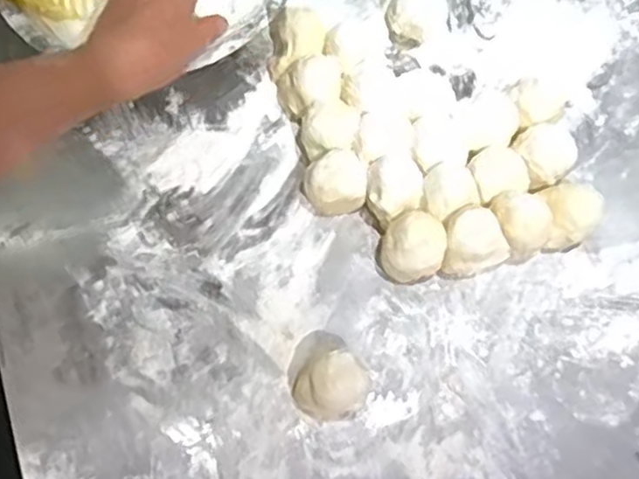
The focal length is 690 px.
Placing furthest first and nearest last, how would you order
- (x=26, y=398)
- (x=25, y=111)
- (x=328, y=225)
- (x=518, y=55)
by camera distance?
(x=518, y=55)
(x=328, y=225)
(x=26, y=398)
(x=25, y=111)

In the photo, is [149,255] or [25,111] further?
[149,255]

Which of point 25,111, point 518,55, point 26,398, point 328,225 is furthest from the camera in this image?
point 518,55

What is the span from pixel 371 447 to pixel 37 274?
1.078 feet

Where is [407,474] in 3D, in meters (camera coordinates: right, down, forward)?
(0.073, 0.195, 0.578)

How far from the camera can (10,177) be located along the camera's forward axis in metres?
0.65

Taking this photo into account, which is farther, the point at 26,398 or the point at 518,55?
the point at 518,55

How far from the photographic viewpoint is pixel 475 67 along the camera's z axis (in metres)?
0.71

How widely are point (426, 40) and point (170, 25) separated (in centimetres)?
30.1

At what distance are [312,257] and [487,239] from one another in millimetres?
156

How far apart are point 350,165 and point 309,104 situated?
0.07m

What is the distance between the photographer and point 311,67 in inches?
25.60

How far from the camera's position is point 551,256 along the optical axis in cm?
64.8

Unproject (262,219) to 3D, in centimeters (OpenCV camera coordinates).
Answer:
(-5.3, -1.8, 64.5)

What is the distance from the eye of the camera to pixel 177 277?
0.63 meters

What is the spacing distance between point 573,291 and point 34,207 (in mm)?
501

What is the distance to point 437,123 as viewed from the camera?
651 mm

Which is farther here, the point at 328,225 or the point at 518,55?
the point at 518,55

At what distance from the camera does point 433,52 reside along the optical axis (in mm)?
707

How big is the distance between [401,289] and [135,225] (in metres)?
0.25

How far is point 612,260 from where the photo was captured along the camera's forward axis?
0.65m

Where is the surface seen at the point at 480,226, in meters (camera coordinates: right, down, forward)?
(0.138, -0.011, 0.599)

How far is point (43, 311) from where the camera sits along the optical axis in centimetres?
60.4
